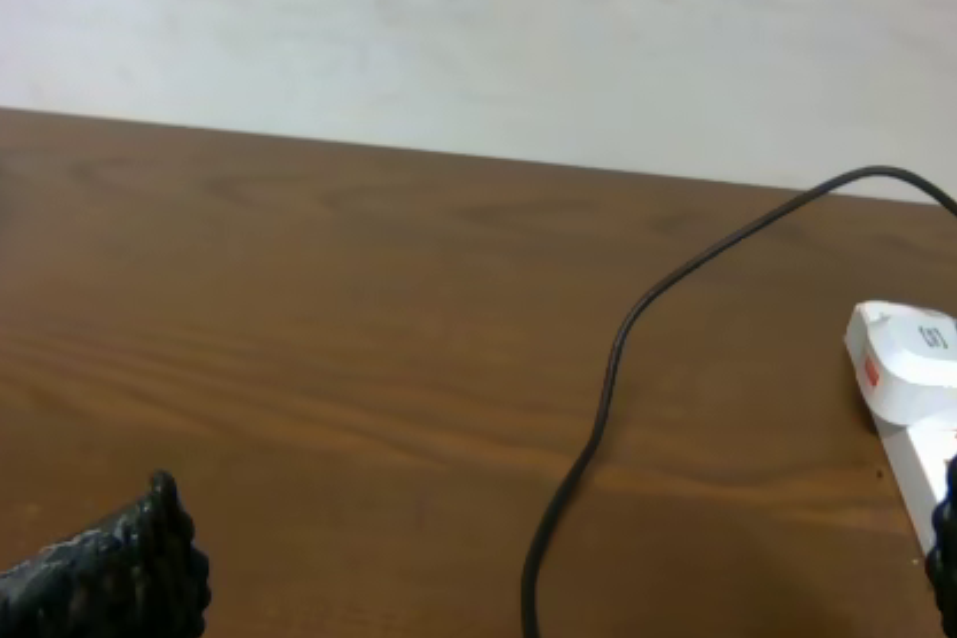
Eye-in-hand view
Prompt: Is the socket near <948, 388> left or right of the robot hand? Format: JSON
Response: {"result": "right"}

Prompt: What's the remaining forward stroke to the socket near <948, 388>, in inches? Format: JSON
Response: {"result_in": 7.8}

